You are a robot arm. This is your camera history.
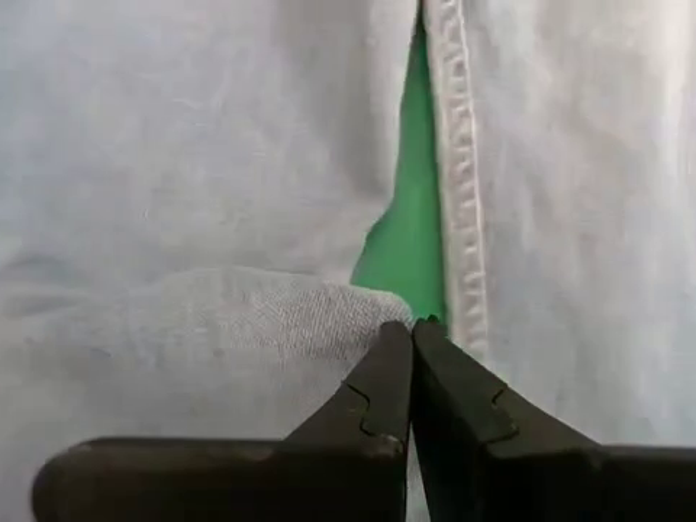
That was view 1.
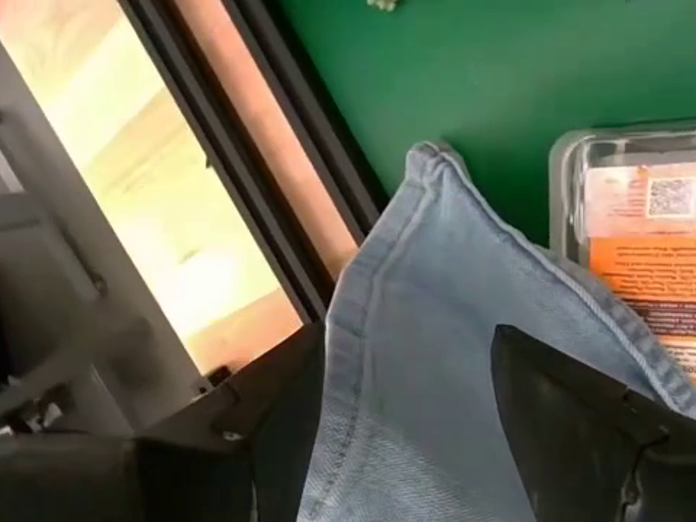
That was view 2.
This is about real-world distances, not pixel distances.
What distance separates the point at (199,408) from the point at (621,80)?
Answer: Roughly 204 millimetres in a straight line.
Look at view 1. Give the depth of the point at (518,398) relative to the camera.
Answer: I'd estimate 69 millimetres.
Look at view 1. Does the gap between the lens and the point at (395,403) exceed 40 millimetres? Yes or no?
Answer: yes
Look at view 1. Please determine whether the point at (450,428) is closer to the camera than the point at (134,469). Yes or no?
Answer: no
